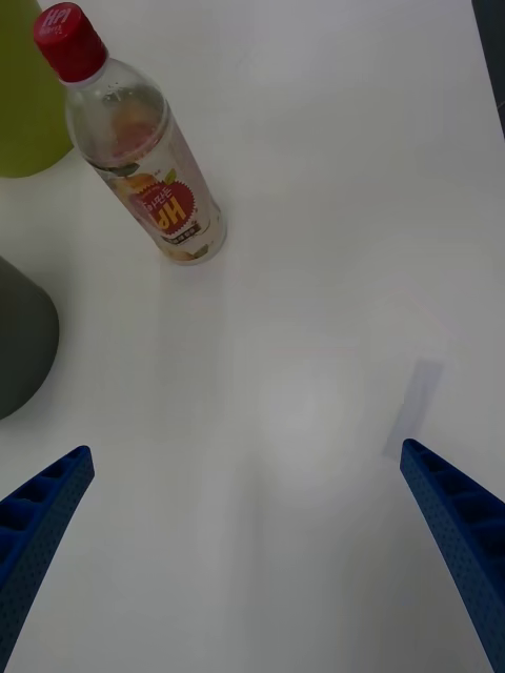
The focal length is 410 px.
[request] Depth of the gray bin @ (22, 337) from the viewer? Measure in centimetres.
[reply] 35.2
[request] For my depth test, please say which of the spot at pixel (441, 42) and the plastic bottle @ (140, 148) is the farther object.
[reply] spot at pixel (441, 42)
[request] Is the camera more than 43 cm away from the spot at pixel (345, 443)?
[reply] no
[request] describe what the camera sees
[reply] A bottle with a red cap stands on a white surface near a lime green object and a dark grey one at the left edge, with two blue gripper fingers at the bottom corners.
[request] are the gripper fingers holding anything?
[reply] No, nothing between them
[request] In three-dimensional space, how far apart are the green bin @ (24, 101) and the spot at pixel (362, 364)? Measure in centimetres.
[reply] 41.1
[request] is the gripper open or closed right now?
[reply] Open, fingers wide apart
